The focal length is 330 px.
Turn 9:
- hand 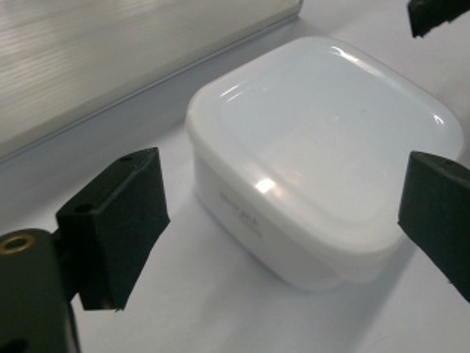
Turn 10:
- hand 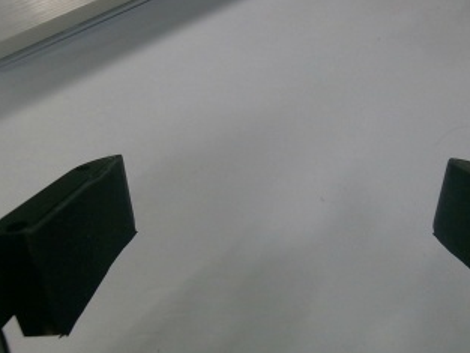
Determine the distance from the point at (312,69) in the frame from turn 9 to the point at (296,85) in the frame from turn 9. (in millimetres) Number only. 17
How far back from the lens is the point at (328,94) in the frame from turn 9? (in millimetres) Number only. 169
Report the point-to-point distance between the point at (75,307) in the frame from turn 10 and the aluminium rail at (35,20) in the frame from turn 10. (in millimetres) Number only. 209
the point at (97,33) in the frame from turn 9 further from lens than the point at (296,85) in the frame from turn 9 yes
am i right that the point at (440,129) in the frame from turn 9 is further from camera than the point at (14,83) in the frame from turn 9 no
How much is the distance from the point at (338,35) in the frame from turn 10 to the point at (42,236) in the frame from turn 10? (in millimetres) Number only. 209
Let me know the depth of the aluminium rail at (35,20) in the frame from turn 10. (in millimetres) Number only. 213
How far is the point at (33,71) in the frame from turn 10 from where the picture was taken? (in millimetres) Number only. 211
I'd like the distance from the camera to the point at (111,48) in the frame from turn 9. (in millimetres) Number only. 246
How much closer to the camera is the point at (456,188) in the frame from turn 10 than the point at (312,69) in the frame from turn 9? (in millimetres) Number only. 96
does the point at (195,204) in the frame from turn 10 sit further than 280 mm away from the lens no
